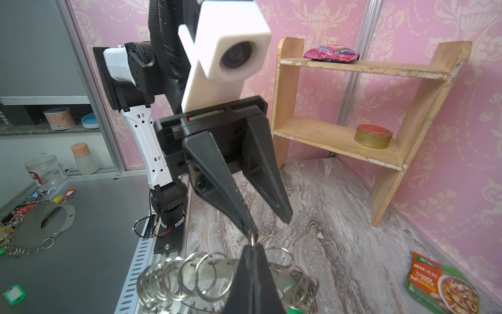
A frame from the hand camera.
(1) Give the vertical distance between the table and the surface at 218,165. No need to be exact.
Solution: 388 millimeters
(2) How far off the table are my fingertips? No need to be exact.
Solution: 368 millimeters
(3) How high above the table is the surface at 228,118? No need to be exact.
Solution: 407 millimeters
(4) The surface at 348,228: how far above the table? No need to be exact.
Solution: 0 millimeters
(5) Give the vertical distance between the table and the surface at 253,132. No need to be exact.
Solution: 400 millimeters
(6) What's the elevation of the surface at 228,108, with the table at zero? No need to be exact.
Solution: 411 millimeters
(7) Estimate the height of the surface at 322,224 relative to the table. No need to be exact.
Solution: 0 millimeters
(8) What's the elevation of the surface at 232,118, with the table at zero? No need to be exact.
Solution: 407 millimeters
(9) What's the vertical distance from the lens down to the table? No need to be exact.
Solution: 459 millimeters
